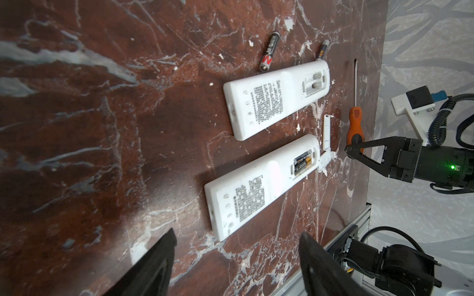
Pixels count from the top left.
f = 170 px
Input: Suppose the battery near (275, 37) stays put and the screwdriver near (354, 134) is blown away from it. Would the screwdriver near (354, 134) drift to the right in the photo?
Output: Yes.
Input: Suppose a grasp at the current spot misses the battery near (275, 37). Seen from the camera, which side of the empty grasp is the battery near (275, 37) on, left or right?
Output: Right.
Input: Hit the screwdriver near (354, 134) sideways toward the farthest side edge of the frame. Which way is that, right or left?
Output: Left.
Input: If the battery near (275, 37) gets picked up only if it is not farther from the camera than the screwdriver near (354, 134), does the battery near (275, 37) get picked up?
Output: Yes.
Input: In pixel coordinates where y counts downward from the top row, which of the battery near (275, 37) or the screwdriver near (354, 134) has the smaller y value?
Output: The battery.
